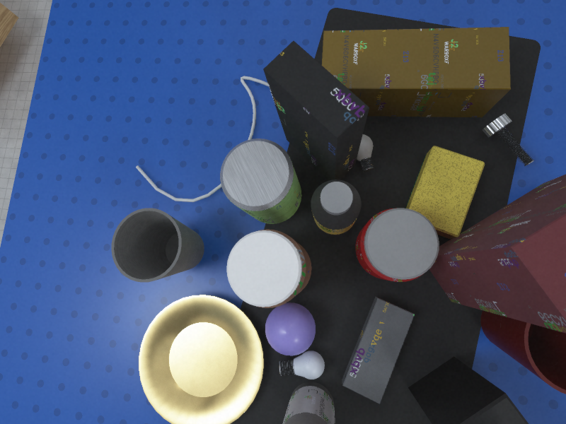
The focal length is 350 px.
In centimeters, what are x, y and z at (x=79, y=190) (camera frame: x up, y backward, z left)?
(3.0, -49.0, 28.4)

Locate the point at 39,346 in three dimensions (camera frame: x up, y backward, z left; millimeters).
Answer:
(-177, -462, 319)

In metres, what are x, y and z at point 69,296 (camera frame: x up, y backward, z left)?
(-0.112, -0.467, 0.284)

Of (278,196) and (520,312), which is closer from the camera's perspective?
(520,312)

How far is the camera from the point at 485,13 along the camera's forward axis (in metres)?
0.46

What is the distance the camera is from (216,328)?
0.43 m

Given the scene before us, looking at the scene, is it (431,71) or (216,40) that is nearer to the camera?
(431,71)

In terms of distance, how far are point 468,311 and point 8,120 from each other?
5.878 feet

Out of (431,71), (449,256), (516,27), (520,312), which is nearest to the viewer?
(520,312)

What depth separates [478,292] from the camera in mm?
305

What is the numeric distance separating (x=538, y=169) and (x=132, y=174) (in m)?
0.51

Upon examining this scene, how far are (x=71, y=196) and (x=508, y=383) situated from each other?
592 mm

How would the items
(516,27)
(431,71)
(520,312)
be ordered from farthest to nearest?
(516,27) → (431,71) → (520,312)

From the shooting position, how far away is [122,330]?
1.479 feet

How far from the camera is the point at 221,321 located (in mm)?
426

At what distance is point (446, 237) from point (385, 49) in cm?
22.2

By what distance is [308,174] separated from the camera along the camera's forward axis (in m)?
0.45

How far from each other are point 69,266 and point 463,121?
0.55 meters

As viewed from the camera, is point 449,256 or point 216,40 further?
point 216,40

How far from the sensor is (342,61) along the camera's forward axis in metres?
0.39

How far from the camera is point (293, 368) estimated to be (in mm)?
393

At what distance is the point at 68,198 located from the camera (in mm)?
490

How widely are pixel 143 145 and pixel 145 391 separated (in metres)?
0.32
